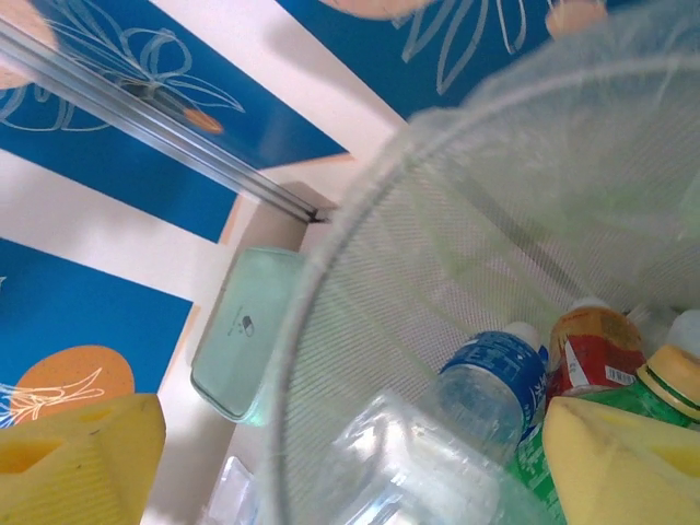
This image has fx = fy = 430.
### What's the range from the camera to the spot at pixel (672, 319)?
Somewhere near 31.1 centimeters.

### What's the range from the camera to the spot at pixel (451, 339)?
Somewhere near 30.6 centimeters.

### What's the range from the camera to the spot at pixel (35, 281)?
Somewhere near 58.3 centimeters.

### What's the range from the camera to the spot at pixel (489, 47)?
Somewhere near 30.9 centimeters.

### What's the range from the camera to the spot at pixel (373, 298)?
Somewhere near 25.9 centimeters.

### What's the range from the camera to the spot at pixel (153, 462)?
Somewhere near 9.1 centimeters.

